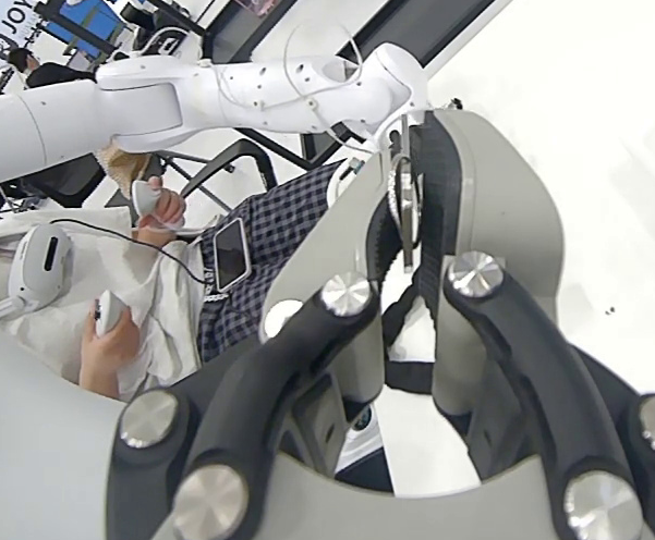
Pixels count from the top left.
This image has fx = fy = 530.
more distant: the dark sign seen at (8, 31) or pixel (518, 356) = the dark sign seen at (8, 31)
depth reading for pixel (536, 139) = 58 cm
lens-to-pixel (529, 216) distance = 9 cm
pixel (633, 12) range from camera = 52 cm
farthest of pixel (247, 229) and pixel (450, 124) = pixel (247, 229)
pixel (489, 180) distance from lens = 9 cm
